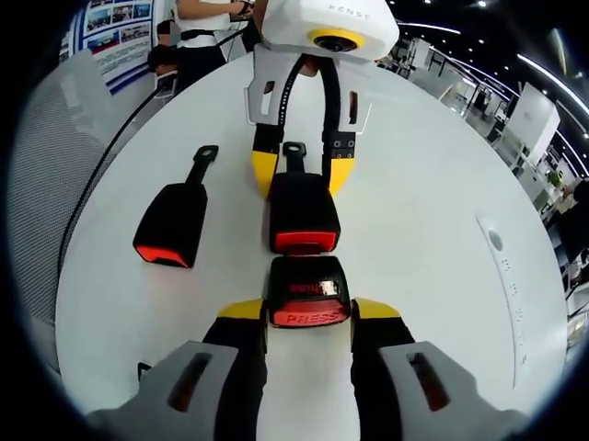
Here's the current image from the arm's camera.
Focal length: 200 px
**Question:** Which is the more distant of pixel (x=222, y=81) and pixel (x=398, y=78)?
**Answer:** pixel (x=398, y=78)

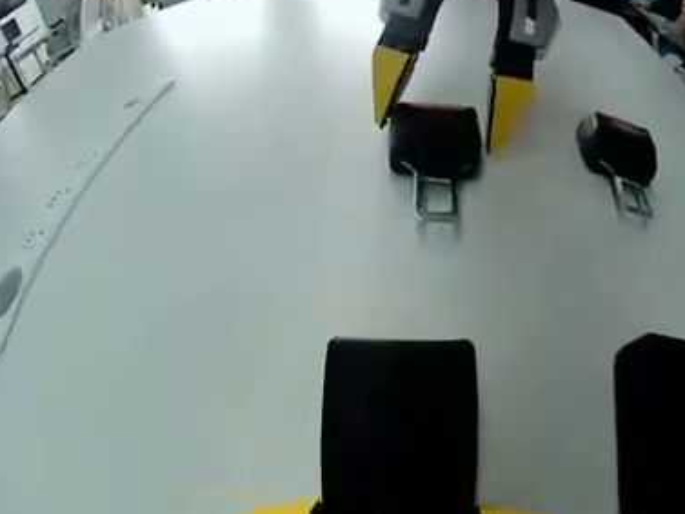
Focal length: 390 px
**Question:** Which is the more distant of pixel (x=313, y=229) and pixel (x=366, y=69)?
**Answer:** pixel (x=366, y=69)

